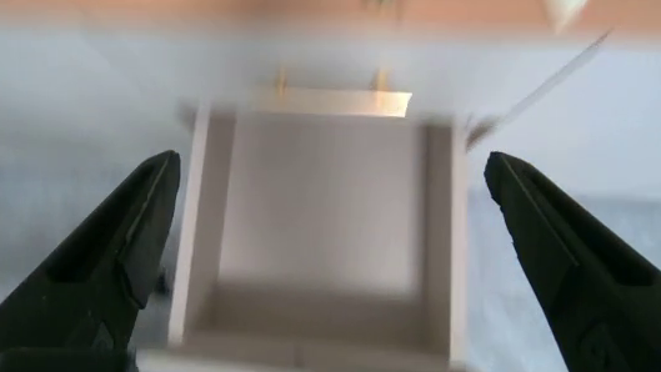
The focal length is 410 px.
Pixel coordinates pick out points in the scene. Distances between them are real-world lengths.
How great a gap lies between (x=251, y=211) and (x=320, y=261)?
0.448 feet

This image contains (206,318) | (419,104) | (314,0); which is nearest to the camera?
(314,0)

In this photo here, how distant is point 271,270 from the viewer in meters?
0.650

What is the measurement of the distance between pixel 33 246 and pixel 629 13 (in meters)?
1.226

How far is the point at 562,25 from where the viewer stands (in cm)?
26.6

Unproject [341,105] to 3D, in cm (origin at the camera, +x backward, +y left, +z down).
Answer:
(-39.7, -1.1, -7.9)

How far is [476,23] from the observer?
0.869 ft

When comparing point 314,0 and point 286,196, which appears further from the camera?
point 286,196

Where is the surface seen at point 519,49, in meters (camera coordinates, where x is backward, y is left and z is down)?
(-0.288, -0.131, -0.096)

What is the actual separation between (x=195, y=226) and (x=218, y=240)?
0.121 m

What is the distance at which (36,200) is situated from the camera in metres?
1.012

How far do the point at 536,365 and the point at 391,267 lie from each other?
1.751 ft

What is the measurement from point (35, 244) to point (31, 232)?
3.1cm

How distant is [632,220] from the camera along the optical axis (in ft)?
3.252

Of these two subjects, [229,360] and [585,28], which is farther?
[229,360]

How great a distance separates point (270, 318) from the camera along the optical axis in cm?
63.8

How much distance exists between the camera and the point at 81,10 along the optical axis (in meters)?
0.263

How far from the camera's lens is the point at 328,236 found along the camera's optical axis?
660mm

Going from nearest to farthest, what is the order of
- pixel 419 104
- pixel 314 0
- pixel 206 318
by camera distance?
pixel 314 0
pixel 419 104
pixel 206 318

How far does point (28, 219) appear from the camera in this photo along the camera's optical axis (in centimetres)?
100.5

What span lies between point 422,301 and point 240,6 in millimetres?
515

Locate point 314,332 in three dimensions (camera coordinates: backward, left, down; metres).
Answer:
(-0.635, 0.026, 0.225)

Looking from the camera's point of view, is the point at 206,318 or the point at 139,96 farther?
the point at 206,318
